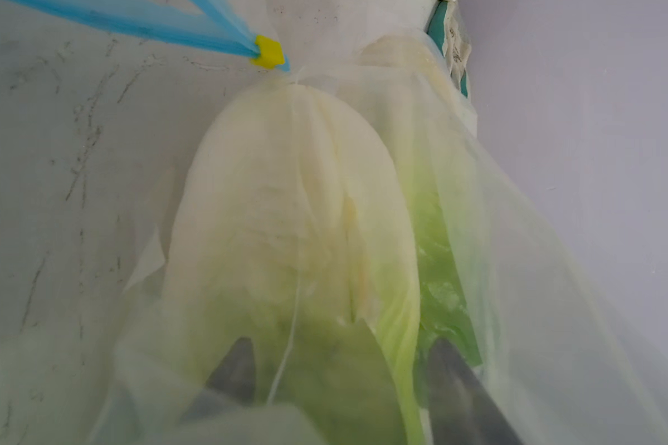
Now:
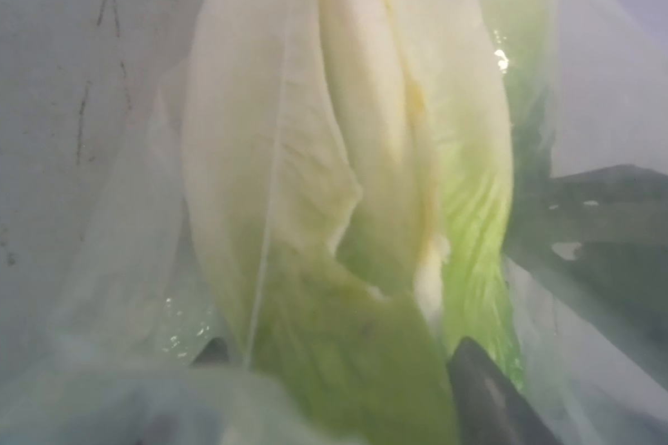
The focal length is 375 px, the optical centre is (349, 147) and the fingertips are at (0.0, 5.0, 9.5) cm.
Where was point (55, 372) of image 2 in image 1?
out of view
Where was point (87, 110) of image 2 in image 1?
[41, 278]
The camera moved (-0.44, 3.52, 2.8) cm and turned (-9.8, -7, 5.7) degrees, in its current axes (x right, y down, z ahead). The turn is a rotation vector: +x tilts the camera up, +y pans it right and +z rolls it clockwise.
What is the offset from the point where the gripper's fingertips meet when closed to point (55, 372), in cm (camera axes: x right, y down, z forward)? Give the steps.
In image 1: out of view, so can't triangulate
Depth by eye ≈ 9.8 cm
Right of the camera ≈ -7.7 cm
Down from the camera ≈ 5.5 cm
Offset = (right, down, depth) - fingertips = (-7.7, 5.5, 9.8) - (0.0, 5.0, 9.5) = (-7.7, 0.5, 0.3) cm
Between the fingers? no
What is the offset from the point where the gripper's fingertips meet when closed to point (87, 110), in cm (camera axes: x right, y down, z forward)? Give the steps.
In image 1: (41, 278)
Lens distortion: small, but non-square pixels can throw off triangulation
Depth by eye ≈ 10.5 cm
Right of the camera = (x - centre x) × depth / focal length = (87 - 349) × 10.5 / 375 = -7.3 cm
Down from the camera = (y - centre y) × depth / focal length = (110 - 147) × 10.5 / 375 = -1.0 cm
Offset = (right, down, depth) - fingertips = (-7.3, -1.0, 10.5) - (0.0, 5.0, 9.5) = (-7.3, -6.0, 1.0) cm
Between the fingers? no
